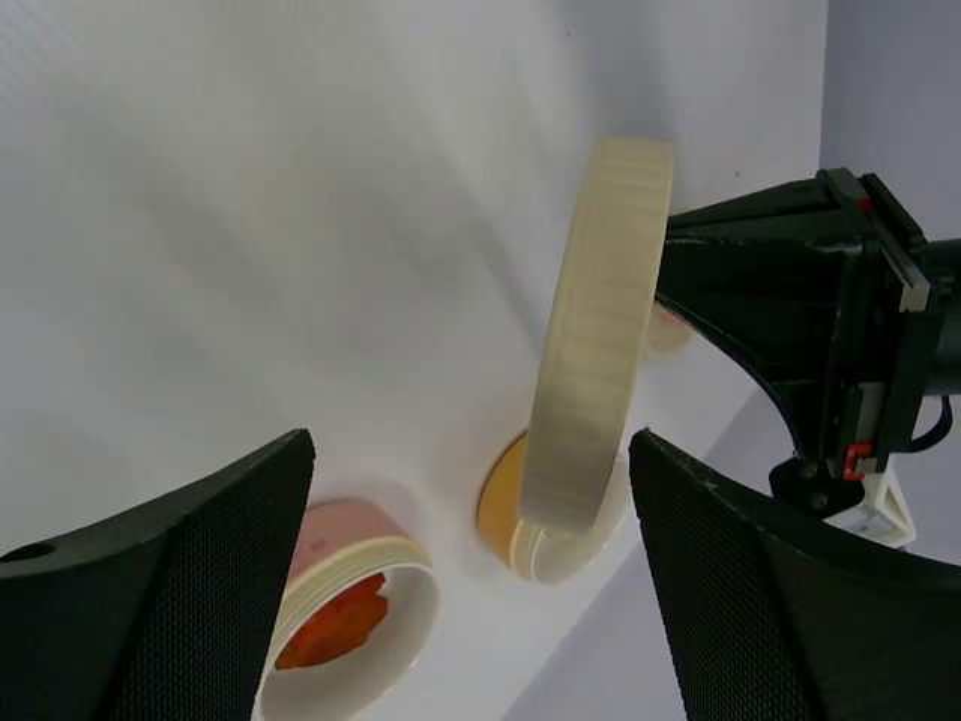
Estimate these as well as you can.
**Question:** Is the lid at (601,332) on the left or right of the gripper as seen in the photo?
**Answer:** Right

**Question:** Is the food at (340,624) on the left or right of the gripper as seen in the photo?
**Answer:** Left

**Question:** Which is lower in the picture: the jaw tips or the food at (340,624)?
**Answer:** The food at (340,624)

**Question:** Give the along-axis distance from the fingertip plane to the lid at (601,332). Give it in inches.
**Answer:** 0.7 in

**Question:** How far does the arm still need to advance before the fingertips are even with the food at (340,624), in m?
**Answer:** 0.015 m

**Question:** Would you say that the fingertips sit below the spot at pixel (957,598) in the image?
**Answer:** No

